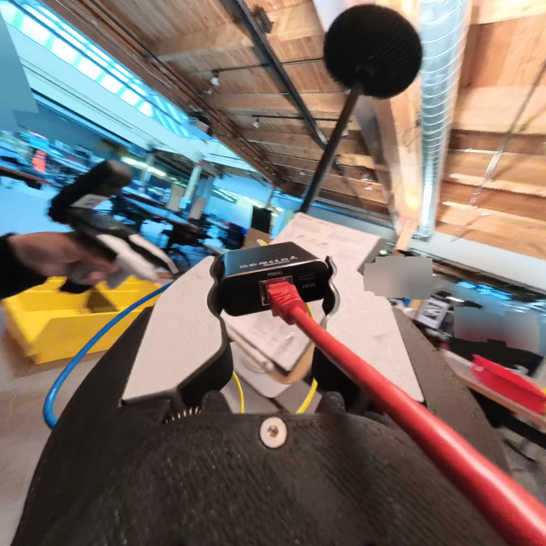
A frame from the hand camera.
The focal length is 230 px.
**Guess how far pixel x=347, y=302 is from the lens. A rough figure will do.**
About 0.1 metres.

**Given 5 metres, is pixel x=439, y=177 nearer the camera than that? Return a boolean.**
True

**Report the depth value at pixel x=248, y=11. A rough figure will do.**
About 2.3 metres.

**More than 1.6 metres between the camera and pixel x=60, y=23? Return a boolean.**
True

**So how far is pixel x=203, y=123 from pixel x=248, y=11? A rough figure will do.**
I'd say 3.0 metres.

**how far is it pixel x=439, y=177 to pixel x=31, y=35
A rough figure will do.**
Around 7.2 metres.

